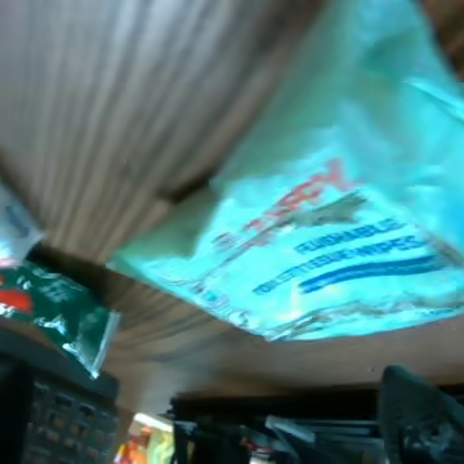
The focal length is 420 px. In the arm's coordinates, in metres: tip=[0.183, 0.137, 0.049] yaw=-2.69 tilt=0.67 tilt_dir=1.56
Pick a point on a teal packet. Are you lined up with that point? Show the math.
Teal packet: pixel (387, 217)
Spot straight below the gripper: (247, 261)
Offset right in the picture ≈ 0.026 m
Offset up in the picture ≈ 0.032 m
Picture right, in the arm's axes = (cos(yaw), sin(yaw)) = (cos(-2.69), sin(-2.69)) = (-0.900, -0.436)
Picture up, in the arm's axes = (-sin(yaw), cos(yaw)) = (0.436, -0.900)
Move = offset right * picture right + offset up * picture up = 0.026 * (-0.900, -0.436) + 0.032 * (0.436, -0.900) = (-0.009, -0.040) m
Goal = tip + move = (0.183, 0.137) + (-0.009, -0.040) = (0.174, 0.097) m
Length of the move = sqrt((-0.009)^2 + (-0.040)^2) = 0.041 m
Lined up (within 0.02 m)? 0.041 >= 0.02, so no
